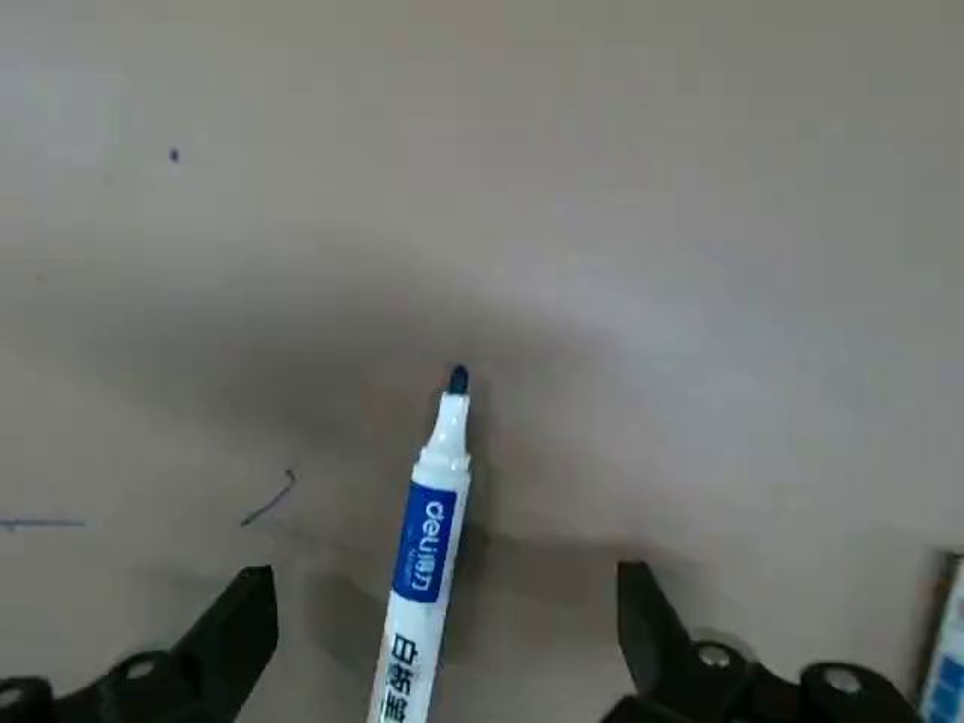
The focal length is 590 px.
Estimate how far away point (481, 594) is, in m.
0.15
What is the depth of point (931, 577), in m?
0.15
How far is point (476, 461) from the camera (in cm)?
15.4
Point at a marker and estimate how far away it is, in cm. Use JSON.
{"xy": [428, 533], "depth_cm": 14.2}
